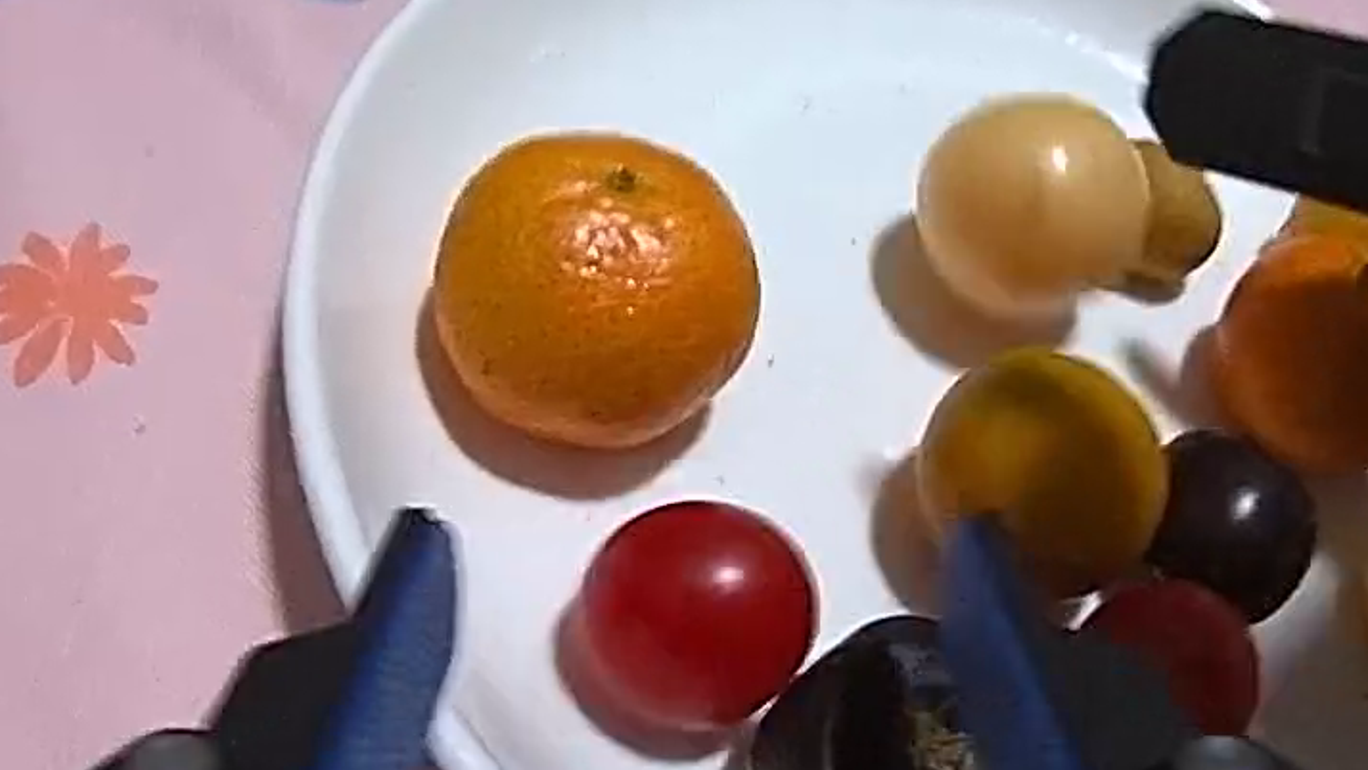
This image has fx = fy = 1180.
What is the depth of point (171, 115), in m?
0.215
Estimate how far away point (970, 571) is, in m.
0.111
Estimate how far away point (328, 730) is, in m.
0.082
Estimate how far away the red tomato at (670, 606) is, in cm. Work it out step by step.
Real size ≈ 2.9 cm
Edges: (602, 544), (772, 699)
Apparent size = √((772 − 602)² + (699 − 544)²) = 230 px
Depth = focal length × real size ÷ apparent size = 1180 × 2.9 ÷ 230 = 14.9 cm
